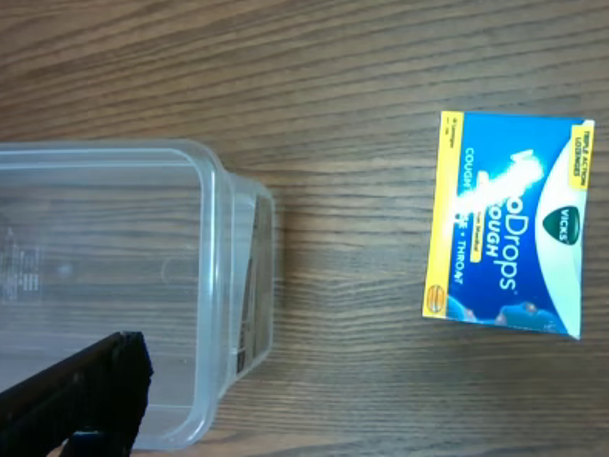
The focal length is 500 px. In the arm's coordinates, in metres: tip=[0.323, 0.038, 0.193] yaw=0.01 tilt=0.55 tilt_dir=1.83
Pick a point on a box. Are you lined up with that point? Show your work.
Box: at (515, 158)
Going straight down, the gripper lands at: (430, 275)
Gap right in the picture: about 0.046 m
Gap up in the picture: about 0.062 m
Picture right, in the arm's axes = (cos(yaw), sin(yaw)) = (cos(0.01), sin(0.01)) = (1.000, 0.010)
Picture up, in the arm's axes = (-sin(yaw), cos(yaw)) = (-0.010, 1.000)
Move = gap right * picture right + gap up * picture up = 0.046 * (1.000, 0.010) + 0.062 * (-0.010, 1.000) = (0.045, 0.062) m
Target = tip + move = (0.323, 0.038) + (0.045, 0.062) = (0.368, 0.100) m
Length of the move = sqrt(0.045^2 + 0.062^2) = 0.077 m
Lined up (within 0.02 m)? 0.077 >= 0.02, so no
